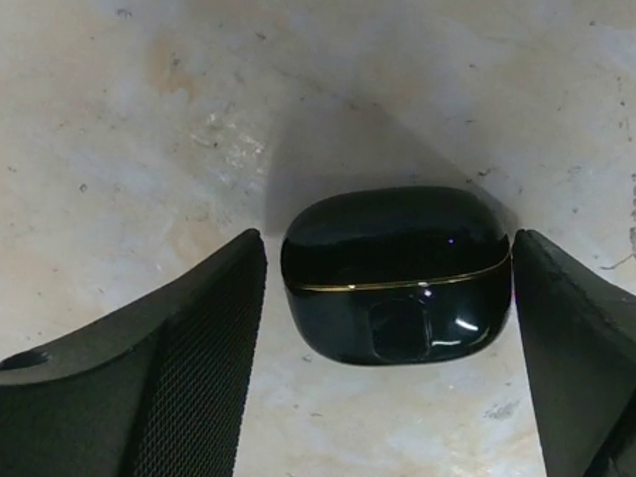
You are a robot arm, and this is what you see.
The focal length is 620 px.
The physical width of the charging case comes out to 53 mm.
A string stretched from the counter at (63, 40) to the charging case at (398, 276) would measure 92 mm.
